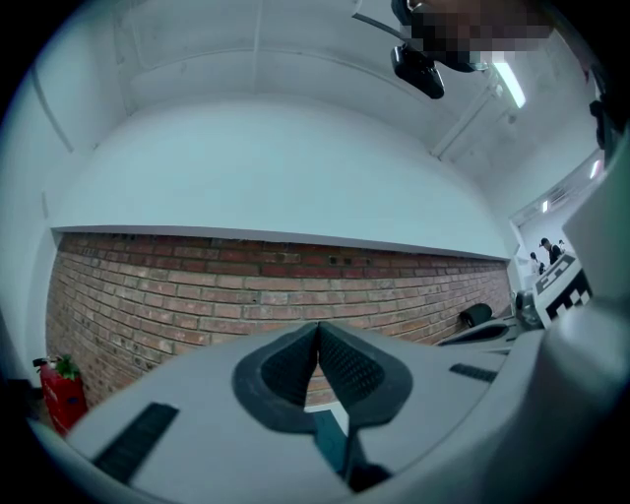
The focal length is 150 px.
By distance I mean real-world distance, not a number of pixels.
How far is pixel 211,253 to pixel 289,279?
14.0in
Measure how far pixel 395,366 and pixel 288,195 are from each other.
24.6in
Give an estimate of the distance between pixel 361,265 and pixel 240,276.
21.5in
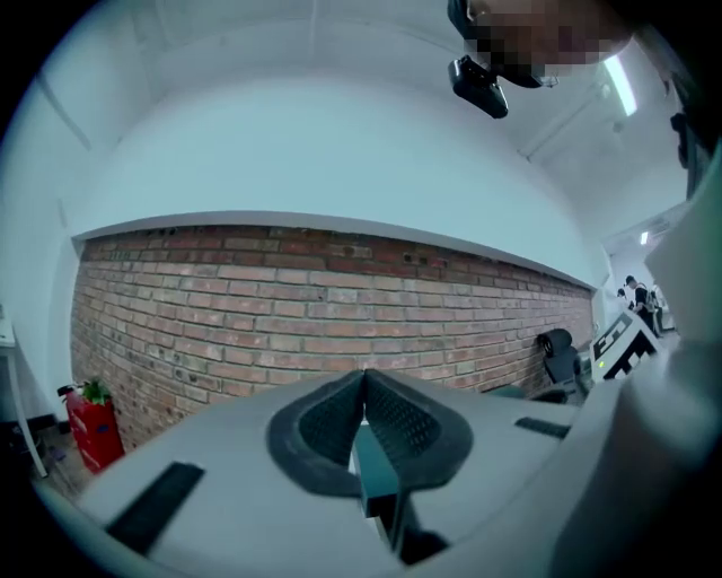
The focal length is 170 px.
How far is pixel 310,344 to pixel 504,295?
38.5in
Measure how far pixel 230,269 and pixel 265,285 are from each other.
6.1in
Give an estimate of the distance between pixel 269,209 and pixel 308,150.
12.1in
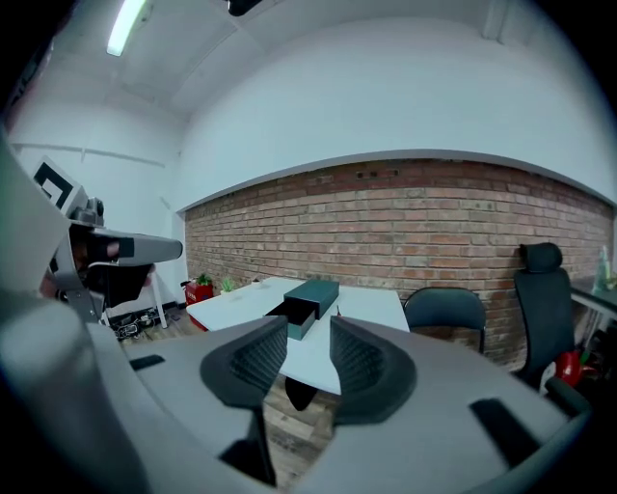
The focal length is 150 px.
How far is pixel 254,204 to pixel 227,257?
22.6in
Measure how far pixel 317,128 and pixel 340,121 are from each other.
5.1in
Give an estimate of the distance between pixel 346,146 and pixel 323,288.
26.3in
